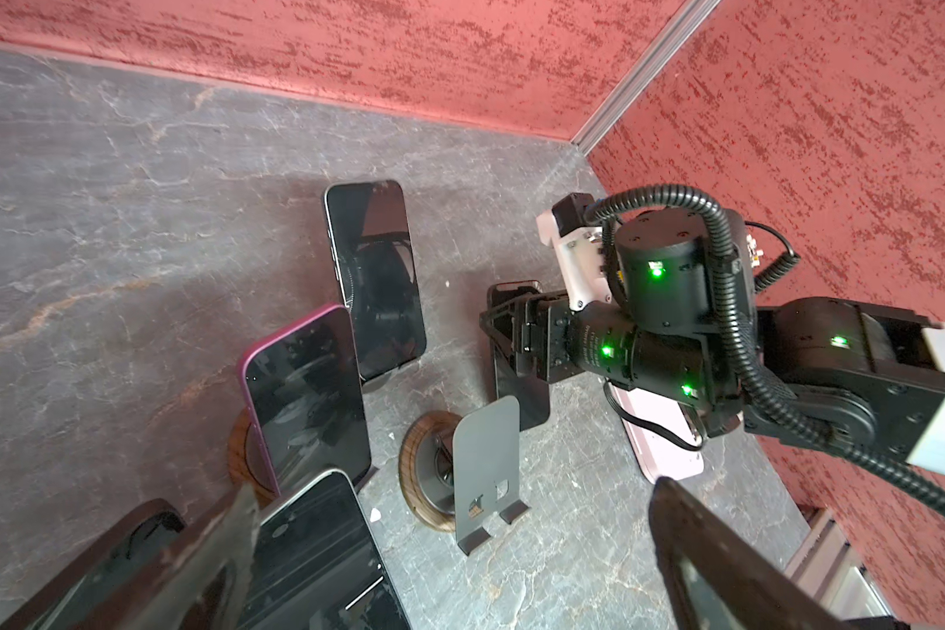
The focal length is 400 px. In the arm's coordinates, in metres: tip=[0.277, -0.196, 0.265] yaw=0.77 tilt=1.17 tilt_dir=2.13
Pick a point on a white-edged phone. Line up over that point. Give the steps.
White-edged phone: pixel (322, 553)
Spot straight below the gripper: (329, 554)
Gap right in the image ≈ -0.004 m
Gap up in the image ≈ 0.001 m
Image right, in the arm's axes = (cos(yaw), sin(yaw)) = (cos(0.77), sin(0.77)) = (0.718, 0.696)
Image up, in the arm's axes = (-sin(yaw), cos(yaw)) = (-0.696, 0.718)
Move = gap right × image right + gap up × image up = -0.004 × (0.718, 0.696) + 0.001 × (-0.696, 0.718) = (-0.004, -0.002) m
Target = tip + move = (0.277, -0.196) + (-0.004, -0.002) = (0.273, -0.198) m
Length of the move = √((-0.004)² + (-0.002)²) = 0.004 m
Lined up before the move (within 0.02 m)? 0.004 < 0.02, so yes
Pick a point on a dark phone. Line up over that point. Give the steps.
Dark phone: pixel (535, 401)
Spot straight below the gripper: (329, 554)
Gap right in the image ≈ 0.206 m
Gap up in the image ≈ 0.135 m
Image right, in the arm's axes = (cos(yaw), sin(yaw)) = (cos(0.77), sin(0.77)) = (0.718, 0.696)
Image up, in the arm's axes = (-sin(yaw), cos(yaw)) = (-0.696, 0.718)
Move = gap right × image right + gap up × image up = 0.206 × (0.718, 0.696) + 0.135 × (-0.696, 0.718) = (0.054, 0.240) m
Target = tip + move = (0.277, -0.196) + (0.054, 0.240) = (0.331, 0.044) m
Length of the move = √(0.054² + 0.240²) = 0.246 m
Lined up before the move (within 0.02 m)? 0.246 ≥ 0.02, so no
